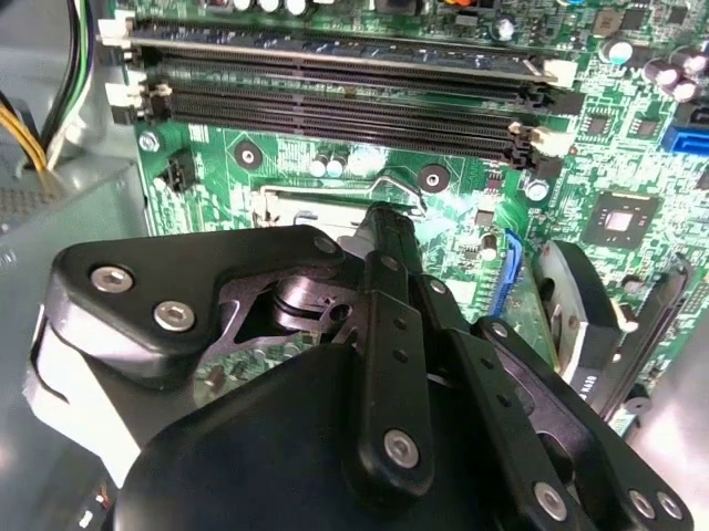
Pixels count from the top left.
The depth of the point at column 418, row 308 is 11.5 centimeters.
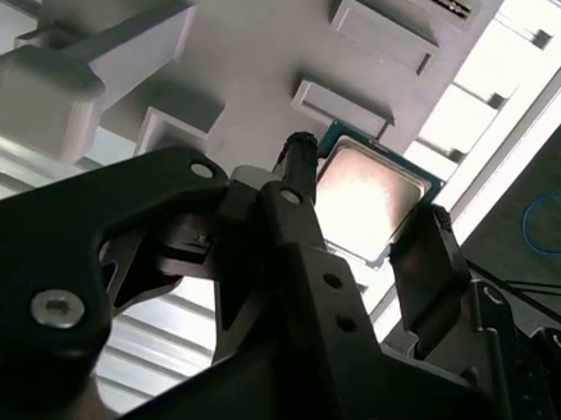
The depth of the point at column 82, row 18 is 29.0 centimeters.
